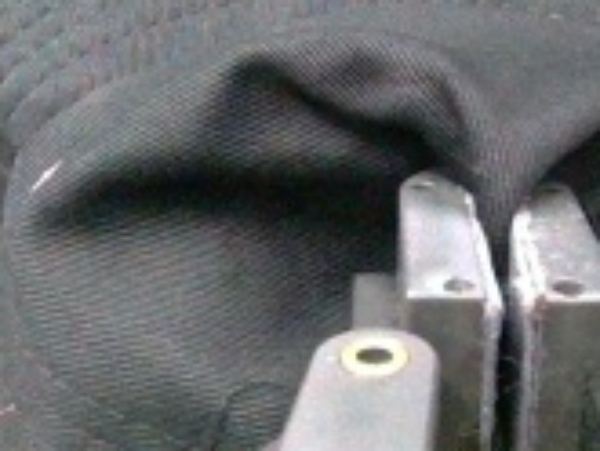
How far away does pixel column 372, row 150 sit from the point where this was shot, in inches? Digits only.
3.7
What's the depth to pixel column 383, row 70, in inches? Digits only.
3.6
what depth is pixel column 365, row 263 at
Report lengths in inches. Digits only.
3.8
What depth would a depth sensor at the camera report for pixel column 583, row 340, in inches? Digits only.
2.9
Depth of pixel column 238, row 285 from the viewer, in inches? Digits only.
3.8
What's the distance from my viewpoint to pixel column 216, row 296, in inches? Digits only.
3.7
